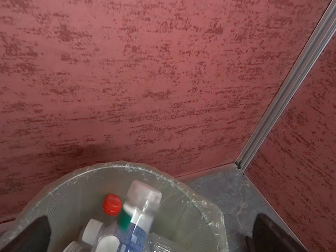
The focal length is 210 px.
Input: Please say whether the motion-blurred white-capped bottle at x=136, y=222 lies to the right of the robot's hand.
Output: nope
Input: How far is the red cap at x=113, y=204 in front of your fingers, counting only the gripper's forward direction? Reply in plain English.
Output: About 0.171 metres.
Input: Say the depth of the motion-blurred white-capped bottle at x=136, y=222. Reply in plain English.
Output: The camera is 0.310 metres from the motion-blurred white-capped bottle at x=136, y=222.
Input: side-to-side offset of the red cap at x=113, y=204 from fingertips
Reply in plain English.
Output: 0.058 metres to the left, more or less.
